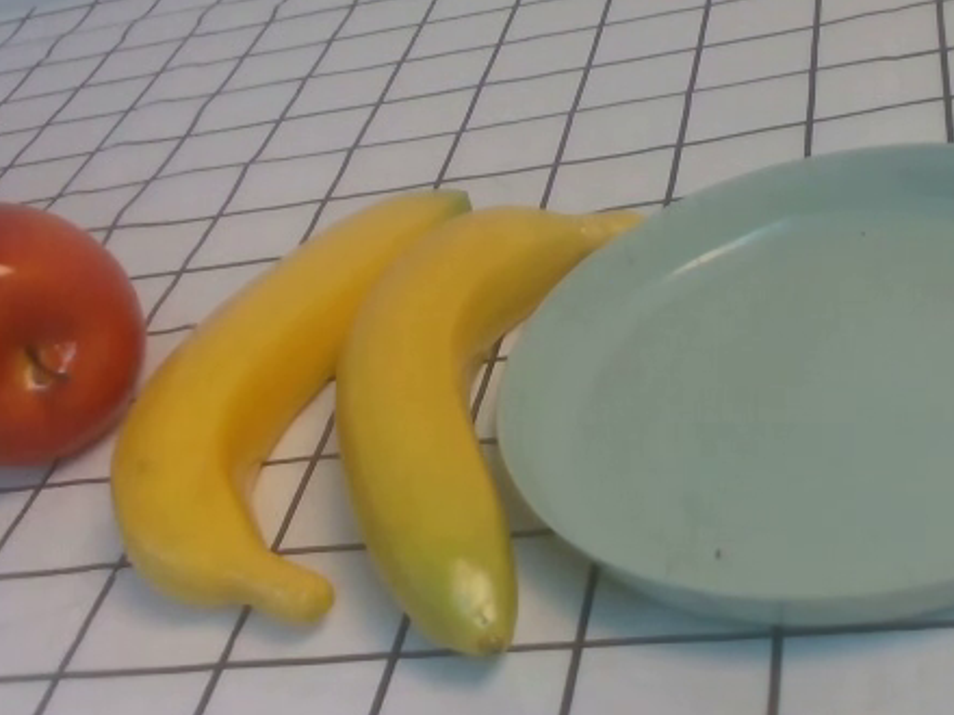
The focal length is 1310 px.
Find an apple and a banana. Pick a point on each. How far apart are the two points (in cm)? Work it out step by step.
Apple: pixel (48, 315), depth: about 39.9 cm
Banana: pixel (226, 393), depth: about 36.7 cm
Gap across the image: about 6.8 cm
Depth gap = 39.9 - 36.7 = 3.2 cm
Straight-line distance = sqrt(gap across the image^2 + depth gap^2) = sqrt(6.8^2 + 3.2^2) = 7.5 cm
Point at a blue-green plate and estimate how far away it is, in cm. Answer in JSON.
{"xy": [861, 386], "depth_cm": 33.6}
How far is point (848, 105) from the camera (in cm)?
46.3
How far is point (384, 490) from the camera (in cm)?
30.8
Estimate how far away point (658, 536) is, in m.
0.31
